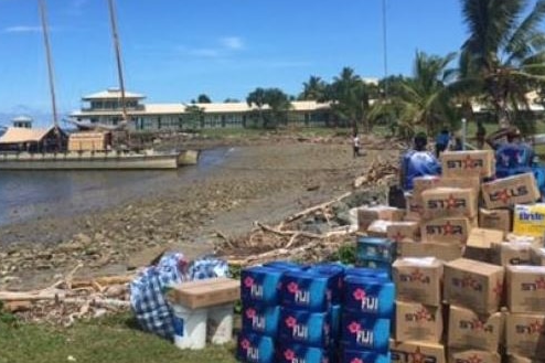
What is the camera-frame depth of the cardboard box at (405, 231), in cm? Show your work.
Edge pixels: (387, 231), (419, 230)
Actual size across the line of sight ≈ 36.5 cm
Apparent size = sqrt((419 - 387)^2 + (231 - 230)^2) = 32 px
Focal length ≈ 760 px
Depth = focal length * actual size / apparent size = 760 * 36.5 / 32 = 866.9 cm
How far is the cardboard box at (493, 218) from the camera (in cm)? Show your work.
Edge pixels: (478, 220), (511, 220)
Actual size across the line of sight ≈ 37.8 cm
Apparent size = 511 - 478 = 33 px
Depth = focal length * actual size / apparent size = 760 * 37.8 / 33 = 870.5 cm
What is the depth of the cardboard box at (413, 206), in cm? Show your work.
Edge pixels: (411, 191), (412, 220)
Actual size across the line of sight ≈ 35.4 cm
Apparent size = sqrt((412 - 411)^2 + (220 - 191)^2) = 29 px
Depth = focal length * actual size / apparent size = 760 * 35.4 / 29 = 927.7 cm
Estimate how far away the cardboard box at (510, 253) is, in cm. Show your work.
Edge pixels: (493, 253), (532, 253)
Actual size across the line of sight ≈ 35.6 cm
Apparent size = 532 - 493 = 39 px
Depth = focal length * actual size / apparent size = 760 * 35.6 / 39 = 693.7 cm
